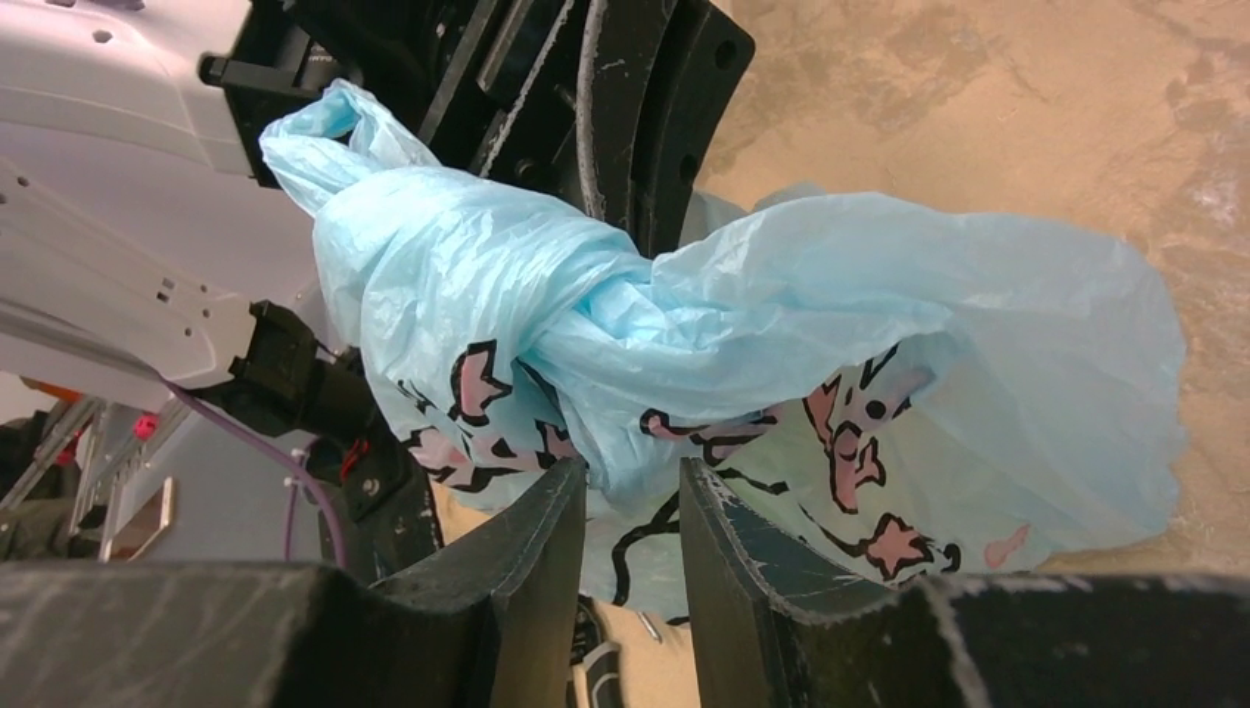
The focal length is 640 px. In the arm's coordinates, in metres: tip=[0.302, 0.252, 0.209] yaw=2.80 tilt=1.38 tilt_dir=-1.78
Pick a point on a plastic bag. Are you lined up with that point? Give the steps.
Plastic bag: pixel (783, 332)
Spot straight below the gripper: (875, 598)
Offset right in the image ≈ 0.045 m, ignoring height (the point only appears left of the landing spot because of the viewpoint)
Offset up in the image ≈ 0.017 m
Image right, in the arm's axes = (cos(yaw), sin(yaw)) = (cos(2.80), sin(2.80)) = (-0.942, 0.335)
Image up, in the arm's axes = (-sin(yaw), cos(yaw)) = (-0.335, -0.942)
Move = offset right × image right + offset up × image up = 0.045 × (-0.942, 0.335) + 0.017 × (-0.335, -0.942) = (-0.048, -0.001) m
New position = tip + move = (0.302, 0.252) + (-0.048, -0.001) = (0.254, 0.251) m
Distance to move = √((-0.048)² + (-0.001)²) = 0.048 m
Lined up (within 0.02 m)? 0.048 ≥ 0.02, so no
